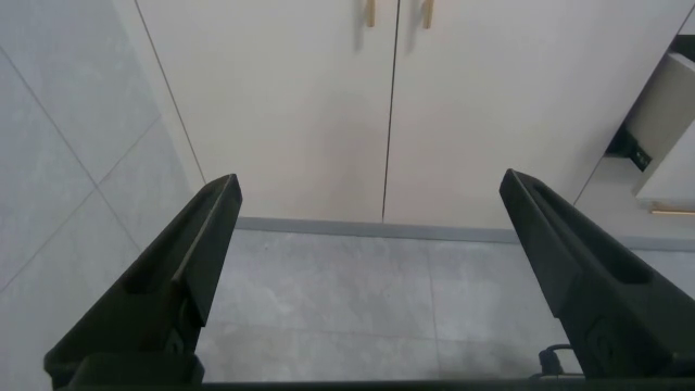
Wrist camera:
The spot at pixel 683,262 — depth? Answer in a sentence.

The range from the camera to the spot at pixel 683,262 is 883 millimetres.

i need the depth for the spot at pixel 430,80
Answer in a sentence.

The distance between the camera and the spot at pixel 430,80 comes out to 594 millimetres.

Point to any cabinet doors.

326,98

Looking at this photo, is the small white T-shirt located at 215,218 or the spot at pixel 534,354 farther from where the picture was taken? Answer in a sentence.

There isn't a small white T-shirt in this view.

